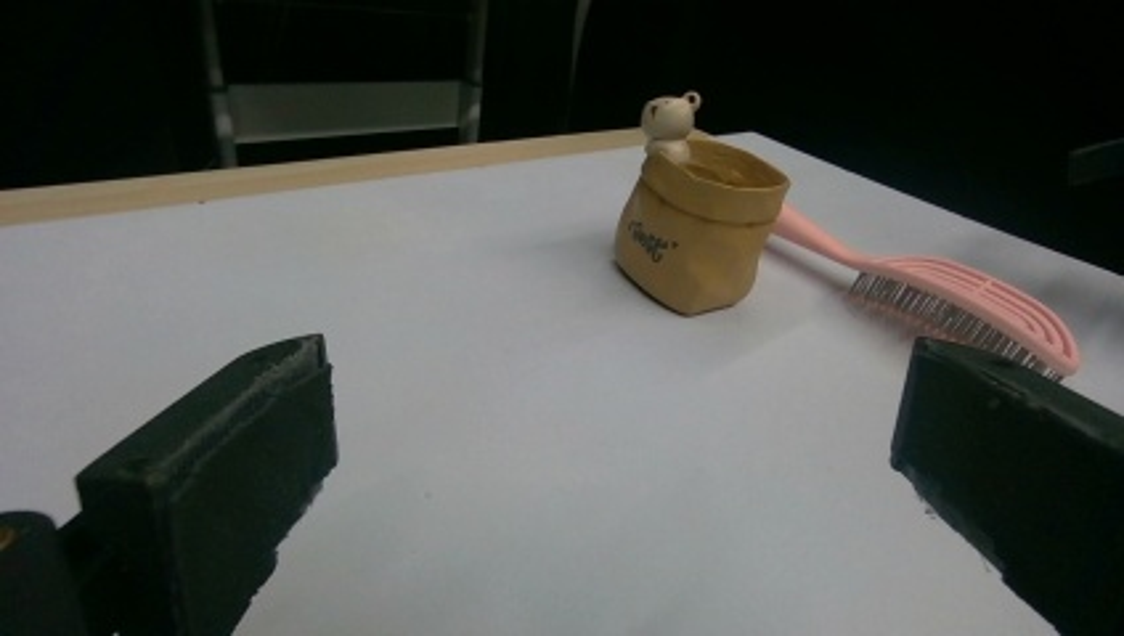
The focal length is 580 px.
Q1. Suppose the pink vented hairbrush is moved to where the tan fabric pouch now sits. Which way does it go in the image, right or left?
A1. left

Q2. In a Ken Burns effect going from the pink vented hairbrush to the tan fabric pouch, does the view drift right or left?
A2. left

